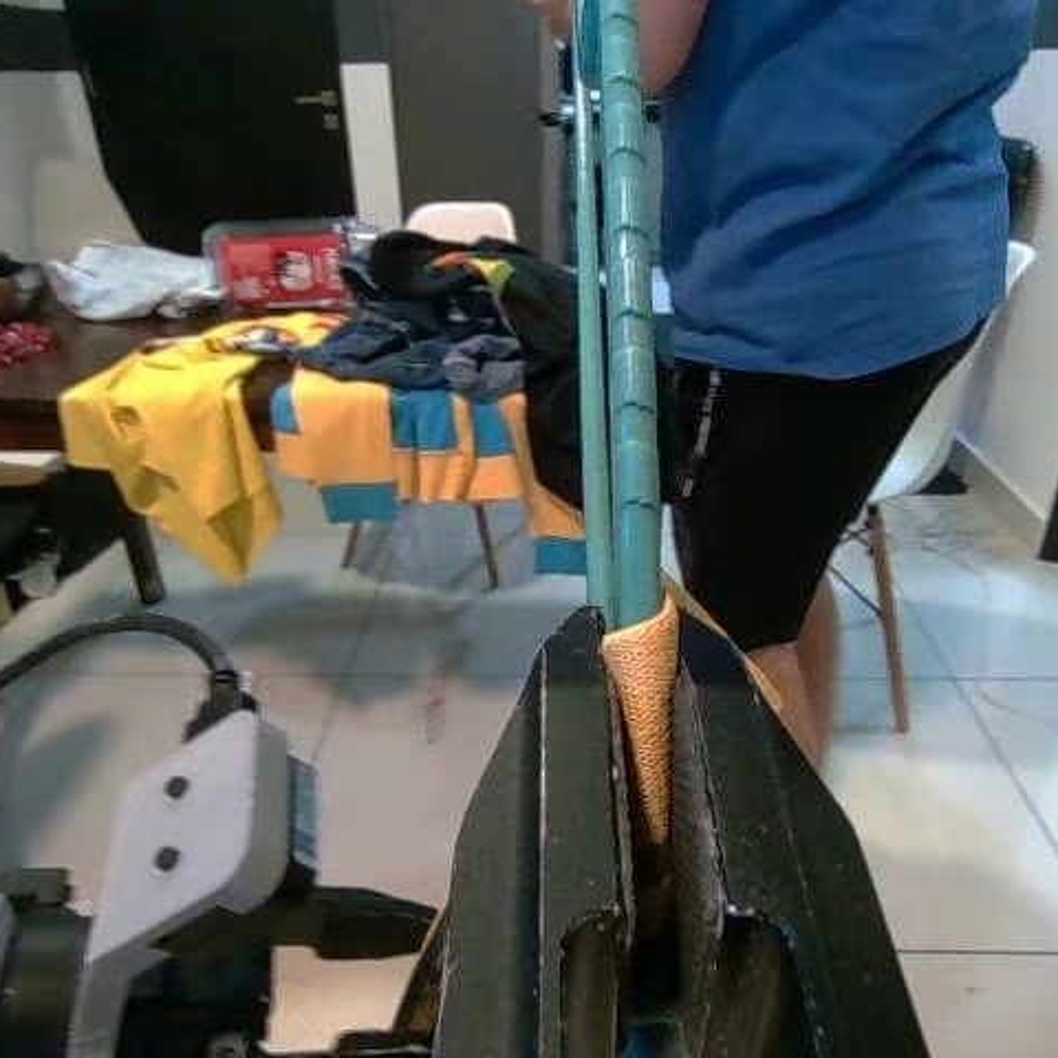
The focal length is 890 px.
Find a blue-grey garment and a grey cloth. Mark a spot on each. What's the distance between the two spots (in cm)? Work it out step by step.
Blue-grey garment: at (838, 177), depth ≈ 66.5 cm
Grey cloth: at (479, 364), depth ≈ 97.6 cm
Gap in the image plane ≈ 30.5 cm
Depth gap = 97.6 - 66.5 = 31.1 cm
Straight-line distance = sqrt(gap in the image plane^2 + depth gap^2) = sqrt(30.5^2 + 31.1^2) = 43.6 cm
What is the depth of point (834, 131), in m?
0.650
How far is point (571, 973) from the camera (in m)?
0.063
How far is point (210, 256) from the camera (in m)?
1.190
